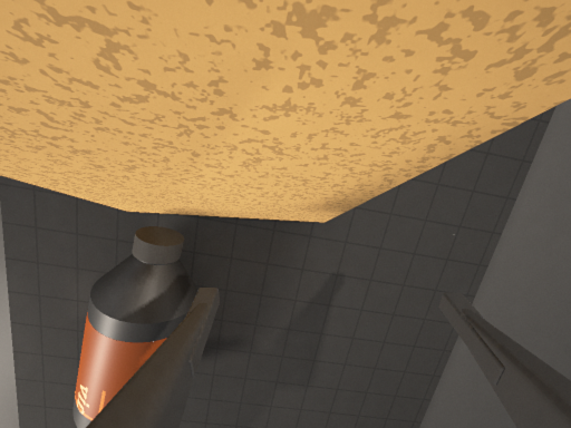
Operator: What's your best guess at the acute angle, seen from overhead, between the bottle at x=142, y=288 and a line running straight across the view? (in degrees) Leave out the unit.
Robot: 72
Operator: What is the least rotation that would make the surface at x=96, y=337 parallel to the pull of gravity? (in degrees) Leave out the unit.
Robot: 63
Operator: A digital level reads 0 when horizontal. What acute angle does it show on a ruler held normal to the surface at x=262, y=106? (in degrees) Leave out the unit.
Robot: 23
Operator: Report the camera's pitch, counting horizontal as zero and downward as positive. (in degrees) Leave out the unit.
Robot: 74
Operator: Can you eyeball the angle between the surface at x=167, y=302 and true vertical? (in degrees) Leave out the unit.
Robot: 35
